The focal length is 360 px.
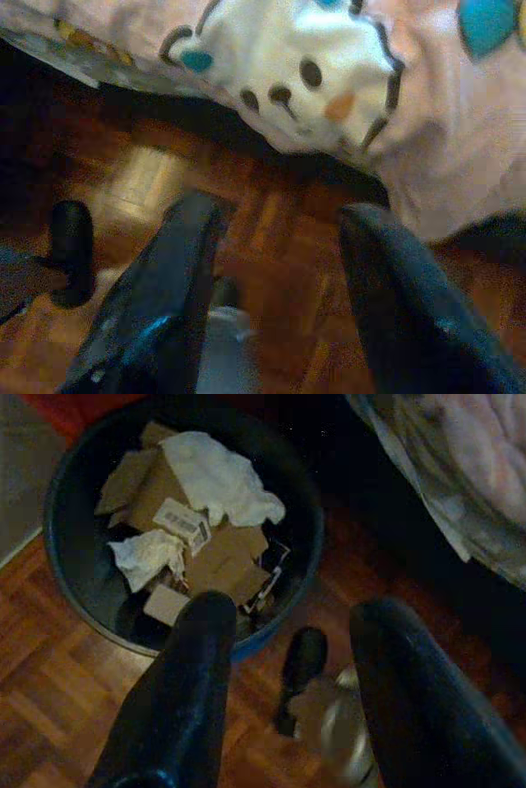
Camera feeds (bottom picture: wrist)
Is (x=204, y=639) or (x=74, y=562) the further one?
(x=74, y=562)

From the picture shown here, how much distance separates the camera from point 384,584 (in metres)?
0.676

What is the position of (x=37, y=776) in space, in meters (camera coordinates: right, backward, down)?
(-0.403, -0.638, 0.332)

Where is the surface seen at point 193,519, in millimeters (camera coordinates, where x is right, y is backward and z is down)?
(-87, -449, -88)

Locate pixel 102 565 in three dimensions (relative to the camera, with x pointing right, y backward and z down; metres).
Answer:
(-0.201, -0.449, -0.031)

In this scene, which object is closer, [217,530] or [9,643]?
[217,530]

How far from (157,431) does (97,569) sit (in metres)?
0.183

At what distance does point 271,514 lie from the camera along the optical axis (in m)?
0.469

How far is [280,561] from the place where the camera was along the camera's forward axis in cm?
48.3

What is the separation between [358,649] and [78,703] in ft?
2.234

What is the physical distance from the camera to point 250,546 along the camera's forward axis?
46.4 cm

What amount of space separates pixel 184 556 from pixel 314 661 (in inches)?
11.09

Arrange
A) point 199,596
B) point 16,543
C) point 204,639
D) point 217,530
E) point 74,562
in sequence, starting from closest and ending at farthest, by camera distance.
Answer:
point 204,639 < point 199,596 < point 74,562 < point 217,530 < point 16,543

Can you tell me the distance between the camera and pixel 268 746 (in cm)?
64.5

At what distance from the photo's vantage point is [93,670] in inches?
25.60

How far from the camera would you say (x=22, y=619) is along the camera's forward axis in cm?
66.0

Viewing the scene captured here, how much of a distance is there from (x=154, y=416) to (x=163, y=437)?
0.081ft

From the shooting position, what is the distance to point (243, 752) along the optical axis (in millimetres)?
644

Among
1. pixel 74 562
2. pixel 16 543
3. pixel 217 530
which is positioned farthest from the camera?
pixel 16 543

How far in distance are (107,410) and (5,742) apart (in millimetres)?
614

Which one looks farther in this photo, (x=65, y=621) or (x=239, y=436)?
(x=65, y=621)

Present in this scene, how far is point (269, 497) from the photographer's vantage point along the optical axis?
1.525 ft
